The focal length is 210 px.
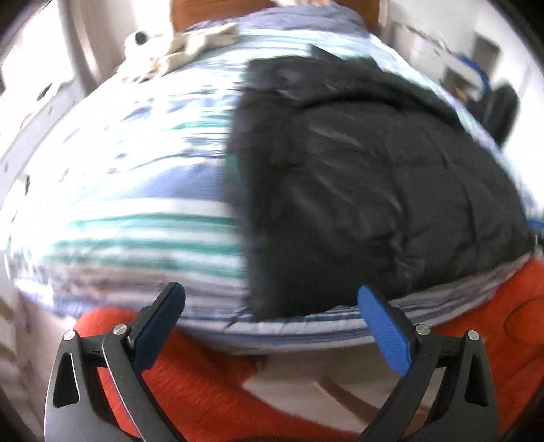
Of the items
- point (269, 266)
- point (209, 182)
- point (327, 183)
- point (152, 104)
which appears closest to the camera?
point (269, 266)

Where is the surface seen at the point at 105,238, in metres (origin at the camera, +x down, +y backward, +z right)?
(0.012, -0.155, -0.156)

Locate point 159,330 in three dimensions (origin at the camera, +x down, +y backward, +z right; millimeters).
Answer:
(44, -72, -46)

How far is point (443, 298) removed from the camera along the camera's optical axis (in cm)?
15.7

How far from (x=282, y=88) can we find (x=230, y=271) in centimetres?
27.1

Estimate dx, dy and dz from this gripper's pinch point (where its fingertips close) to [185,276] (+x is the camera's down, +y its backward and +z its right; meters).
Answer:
(0.006, -0.027, -0.068)

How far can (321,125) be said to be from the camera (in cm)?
19.6

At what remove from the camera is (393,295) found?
0.408ft

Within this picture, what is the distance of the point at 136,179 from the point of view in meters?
0.20

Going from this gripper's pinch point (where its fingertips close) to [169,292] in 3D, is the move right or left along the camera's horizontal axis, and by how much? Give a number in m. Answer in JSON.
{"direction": "left", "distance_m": 0.047}

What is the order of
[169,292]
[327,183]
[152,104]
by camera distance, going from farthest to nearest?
[152,104] → [327,183] → [169,292]

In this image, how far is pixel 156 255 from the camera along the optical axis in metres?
0.16

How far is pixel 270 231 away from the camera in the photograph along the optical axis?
12.3cm

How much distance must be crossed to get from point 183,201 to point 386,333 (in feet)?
0.57

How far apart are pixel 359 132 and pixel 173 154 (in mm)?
207

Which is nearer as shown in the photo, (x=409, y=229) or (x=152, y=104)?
(x=409, y=229)

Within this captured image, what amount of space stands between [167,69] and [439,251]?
615 mm

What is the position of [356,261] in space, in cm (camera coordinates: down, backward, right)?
(2.2, -12.5, 5.5)

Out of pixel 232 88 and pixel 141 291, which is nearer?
pixel 141 291

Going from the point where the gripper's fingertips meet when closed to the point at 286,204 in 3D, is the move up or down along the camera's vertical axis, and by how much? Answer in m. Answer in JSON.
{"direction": "up", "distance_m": 0.049}

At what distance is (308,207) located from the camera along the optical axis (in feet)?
0.43

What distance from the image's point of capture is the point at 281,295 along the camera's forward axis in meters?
0.12

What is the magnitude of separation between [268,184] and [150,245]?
0.365ft

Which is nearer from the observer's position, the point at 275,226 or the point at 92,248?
the point at 275,226

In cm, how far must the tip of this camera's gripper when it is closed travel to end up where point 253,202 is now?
5.1

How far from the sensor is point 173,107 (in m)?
0.28

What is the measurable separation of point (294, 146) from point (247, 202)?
0.07 metres
